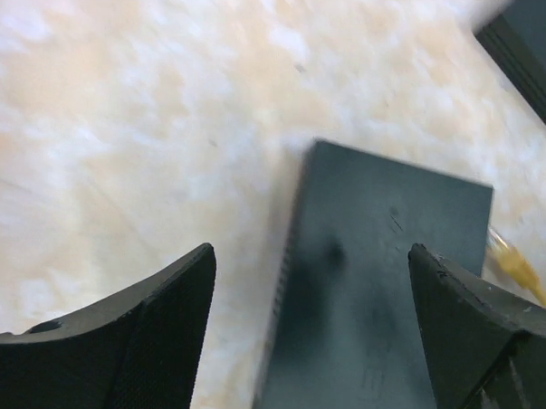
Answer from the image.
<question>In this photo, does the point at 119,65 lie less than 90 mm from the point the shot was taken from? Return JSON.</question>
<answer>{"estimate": false}</answer>
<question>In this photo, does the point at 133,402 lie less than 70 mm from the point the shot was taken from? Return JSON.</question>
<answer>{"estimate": false}</answer>
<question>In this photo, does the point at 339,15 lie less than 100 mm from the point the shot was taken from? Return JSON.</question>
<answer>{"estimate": false}</answer>
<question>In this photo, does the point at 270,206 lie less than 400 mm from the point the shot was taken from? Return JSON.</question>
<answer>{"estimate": true}</answer>
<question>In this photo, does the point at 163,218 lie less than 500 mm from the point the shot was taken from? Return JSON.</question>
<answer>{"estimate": true}</answer>
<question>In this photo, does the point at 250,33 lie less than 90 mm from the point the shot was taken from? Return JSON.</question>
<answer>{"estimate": false}</answer>
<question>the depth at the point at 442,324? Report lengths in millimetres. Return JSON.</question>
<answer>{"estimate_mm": 108}</answer>
